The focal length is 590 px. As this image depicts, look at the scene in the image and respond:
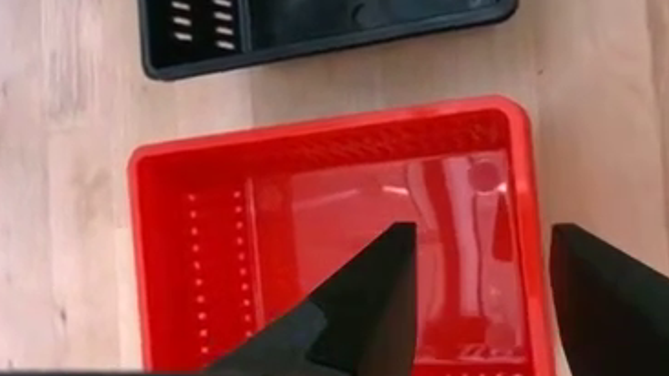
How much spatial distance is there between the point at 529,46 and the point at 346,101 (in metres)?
0.09

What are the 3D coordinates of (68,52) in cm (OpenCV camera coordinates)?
(-14.8, -7.8, 35.7)

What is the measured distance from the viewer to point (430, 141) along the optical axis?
0.725 ft

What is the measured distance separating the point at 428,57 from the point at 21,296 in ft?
0.91

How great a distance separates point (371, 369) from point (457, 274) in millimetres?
187

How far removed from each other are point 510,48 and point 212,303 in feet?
0.54

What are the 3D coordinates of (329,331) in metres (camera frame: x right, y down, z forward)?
(0.000, 0.016, 0.069)

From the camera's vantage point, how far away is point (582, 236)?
3.76 inches

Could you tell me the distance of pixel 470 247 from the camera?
0.24 meters

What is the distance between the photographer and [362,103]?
273mm

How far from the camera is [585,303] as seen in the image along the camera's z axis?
83mm

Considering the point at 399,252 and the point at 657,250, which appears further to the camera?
the point at 657,250

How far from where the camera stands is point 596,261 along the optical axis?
0.08 m

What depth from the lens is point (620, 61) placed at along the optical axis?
0.22 metres

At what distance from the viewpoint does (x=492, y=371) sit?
0.23 metres

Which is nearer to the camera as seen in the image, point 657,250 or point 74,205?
point 657,250

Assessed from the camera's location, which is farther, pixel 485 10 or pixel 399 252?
pixel 485 10

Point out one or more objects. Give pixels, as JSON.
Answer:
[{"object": "red basket", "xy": [335, 258]}]
